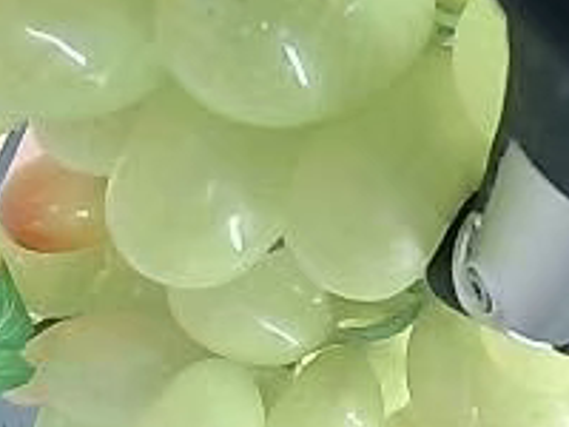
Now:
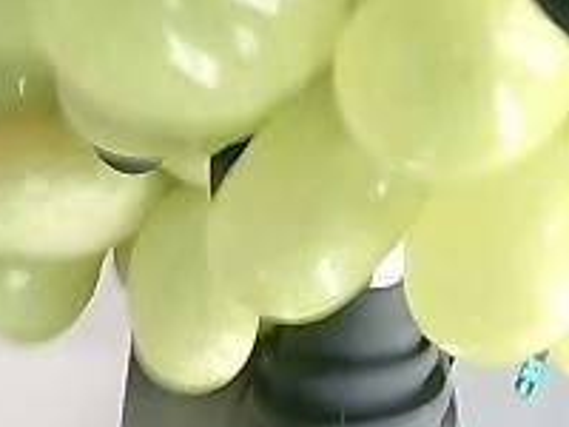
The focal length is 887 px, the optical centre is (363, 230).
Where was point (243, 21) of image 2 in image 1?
moved
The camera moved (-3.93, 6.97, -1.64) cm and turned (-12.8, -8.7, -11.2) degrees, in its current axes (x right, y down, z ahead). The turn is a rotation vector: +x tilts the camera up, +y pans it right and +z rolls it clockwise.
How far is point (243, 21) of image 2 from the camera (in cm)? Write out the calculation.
Same point in image 1: it moved, so can't triangulate
Depth by eye ≈ 9.8 cm
